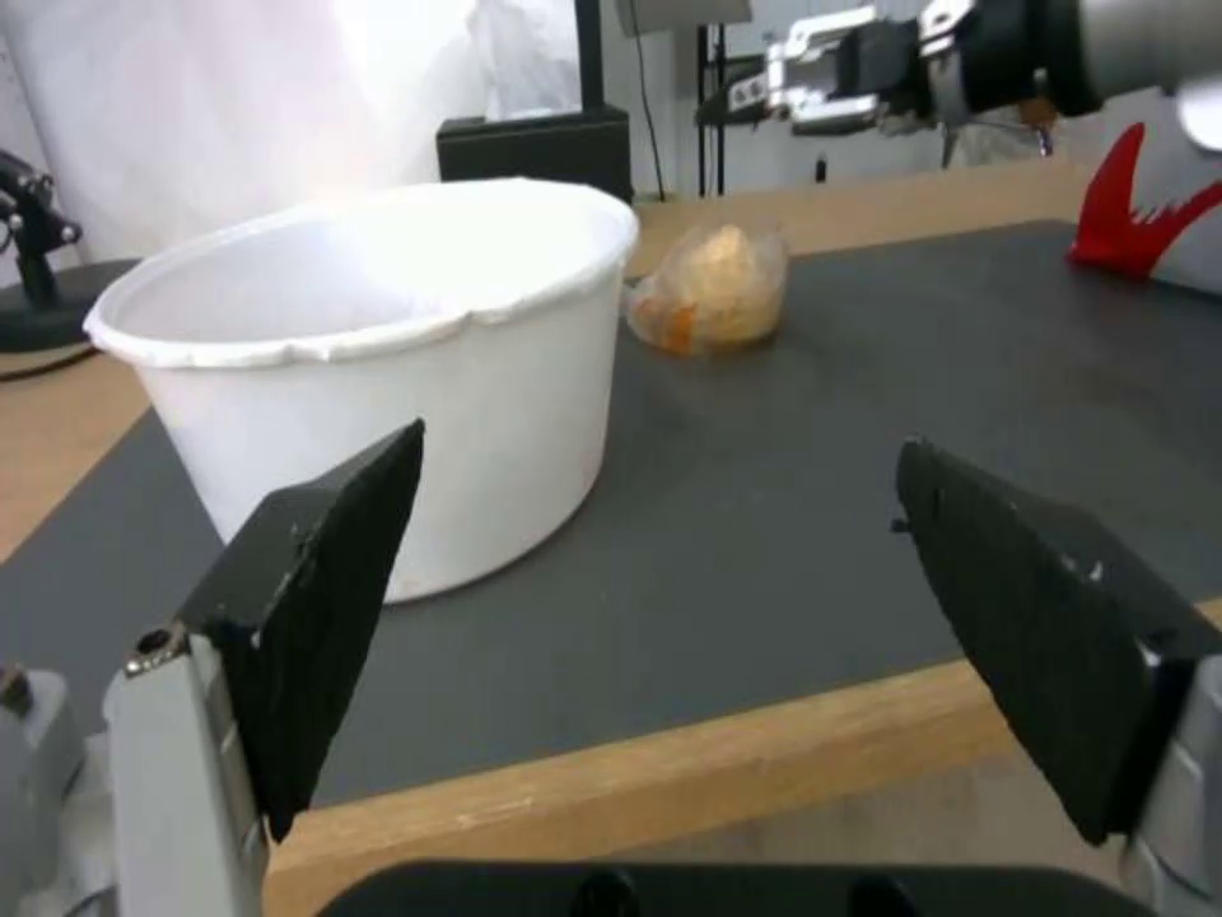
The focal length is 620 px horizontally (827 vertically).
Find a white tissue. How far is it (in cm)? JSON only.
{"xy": [523, 40], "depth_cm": 64.4}
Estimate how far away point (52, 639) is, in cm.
23.8
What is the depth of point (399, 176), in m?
0.74
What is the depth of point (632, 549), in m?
0.26
